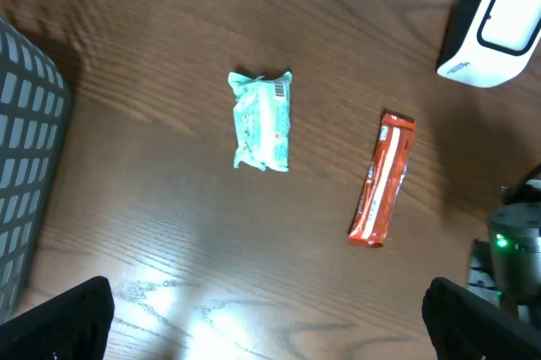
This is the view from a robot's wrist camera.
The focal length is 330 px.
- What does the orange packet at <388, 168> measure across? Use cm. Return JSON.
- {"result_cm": 4.8}
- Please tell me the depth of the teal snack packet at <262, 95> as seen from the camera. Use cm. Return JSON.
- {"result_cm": 38.4}
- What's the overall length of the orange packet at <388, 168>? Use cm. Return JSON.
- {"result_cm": 18.0}
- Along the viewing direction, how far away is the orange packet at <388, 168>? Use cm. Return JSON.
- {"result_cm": 44.0}
